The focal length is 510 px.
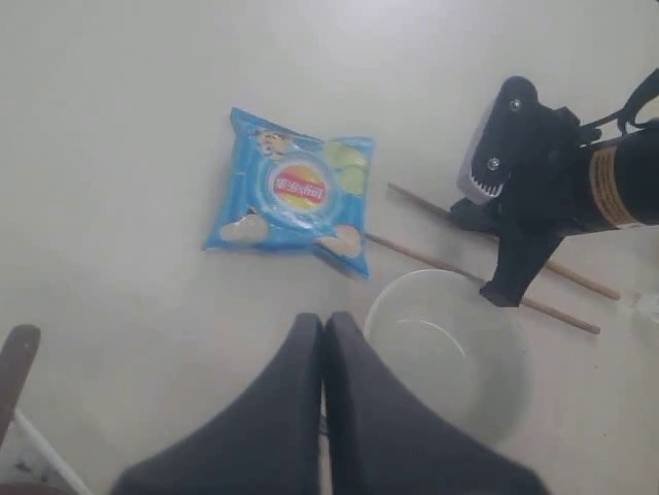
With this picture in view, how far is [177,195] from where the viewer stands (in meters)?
0.396

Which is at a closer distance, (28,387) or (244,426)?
(244,426)

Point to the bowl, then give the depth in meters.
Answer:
(448, 351), 0.389 meters

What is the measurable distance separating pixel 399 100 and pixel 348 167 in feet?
0.410

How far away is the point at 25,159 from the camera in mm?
379

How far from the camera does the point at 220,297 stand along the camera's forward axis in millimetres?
370

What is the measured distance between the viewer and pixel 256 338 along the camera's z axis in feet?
1.191

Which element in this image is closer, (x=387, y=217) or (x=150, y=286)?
(x=150, y=286)

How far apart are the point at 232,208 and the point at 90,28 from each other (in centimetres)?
22.2

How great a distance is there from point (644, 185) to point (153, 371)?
0.308 metres

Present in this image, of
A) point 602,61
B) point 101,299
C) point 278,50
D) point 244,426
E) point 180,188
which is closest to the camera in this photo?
point 244,426

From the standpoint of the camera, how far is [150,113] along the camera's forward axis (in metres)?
0.422

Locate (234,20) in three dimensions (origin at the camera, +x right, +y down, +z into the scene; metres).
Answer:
(-0.090, -0.196, 0.489)

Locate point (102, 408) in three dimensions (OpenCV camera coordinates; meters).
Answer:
(-0.142, 0.115, 0.321)

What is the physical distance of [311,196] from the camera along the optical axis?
0.390 metres

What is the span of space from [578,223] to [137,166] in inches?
12.37

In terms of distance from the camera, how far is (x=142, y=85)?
432mm

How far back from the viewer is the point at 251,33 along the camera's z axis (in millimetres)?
488
